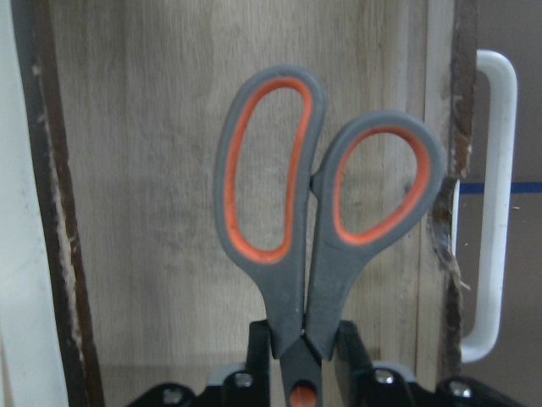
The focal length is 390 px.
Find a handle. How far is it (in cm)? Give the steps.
Position in the image: (492, 64)
Edge pixels: (481, 358), (498, 53)
Apparent size = sqrt((498 - 481)**2 + (358 - 53)**2) = 305 px
Real size ~ 16.4 cm
Depth = focal length * real size / apparent size = 390 * 16.4 / 305 = 21.0 cm
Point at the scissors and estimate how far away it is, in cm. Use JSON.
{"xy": [303, 332], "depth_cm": 15.0}
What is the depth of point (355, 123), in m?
0.14
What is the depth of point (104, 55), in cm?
22.9
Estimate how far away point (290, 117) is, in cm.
23.2
